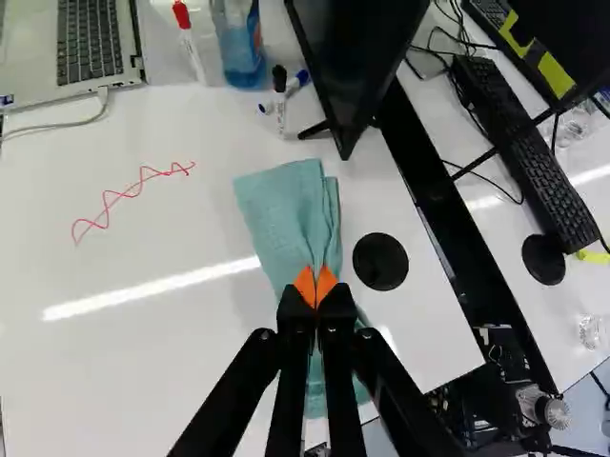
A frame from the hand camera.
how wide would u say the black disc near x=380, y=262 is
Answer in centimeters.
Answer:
Roughly 8.8 centimeters
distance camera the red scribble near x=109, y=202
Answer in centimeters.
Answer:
Roughly 31.9 centimeters
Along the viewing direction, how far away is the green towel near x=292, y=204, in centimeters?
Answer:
Roughly 19.8 centimeters
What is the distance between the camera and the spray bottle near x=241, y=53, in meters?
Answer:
Roughly 0.350 meters
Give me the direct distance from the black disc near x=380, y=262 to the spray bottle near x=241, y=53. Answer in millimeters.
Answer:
Roughly 387 millimeters
